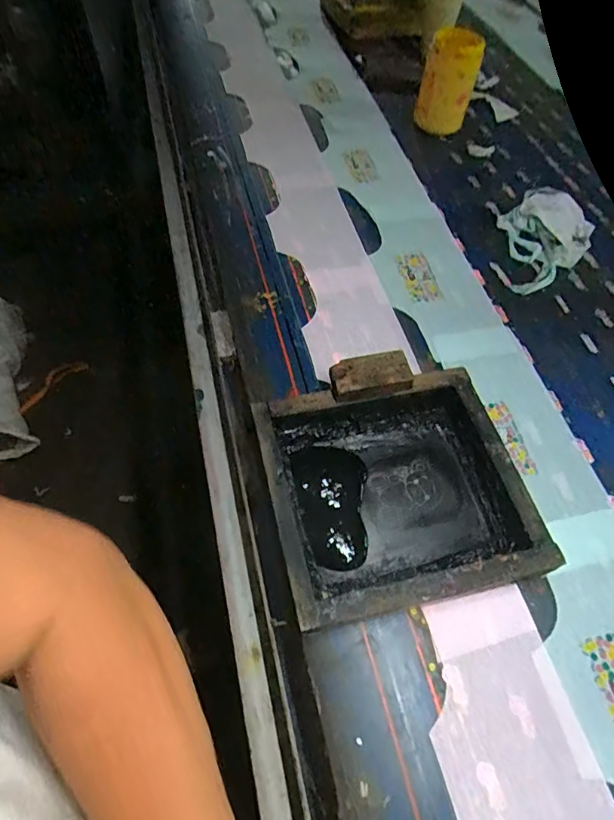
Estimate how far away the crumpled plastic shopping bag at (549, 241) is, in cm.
76.0
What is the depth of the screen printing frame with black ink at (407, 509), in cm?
51.3
